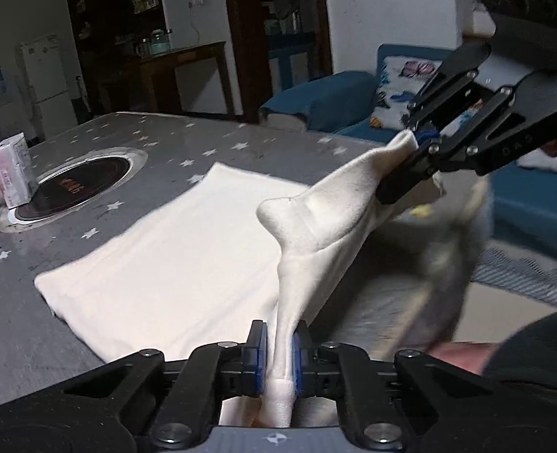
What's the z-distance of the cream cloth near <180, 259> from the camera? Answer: 0.323 metres
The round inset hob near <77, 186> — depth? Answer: 0.570 metres
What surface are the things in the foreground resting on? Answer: A grey tabletop with a star pattern
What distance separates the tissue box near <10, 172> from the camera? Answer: 0.514 metres
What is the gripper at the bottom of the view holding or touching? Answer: A cream-white cloth
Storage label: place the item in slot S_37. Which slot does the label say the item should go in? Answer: The label says the item should go in slot S_37.
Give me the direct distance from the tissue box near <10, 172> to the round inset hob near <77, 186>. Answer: 0.138 metres
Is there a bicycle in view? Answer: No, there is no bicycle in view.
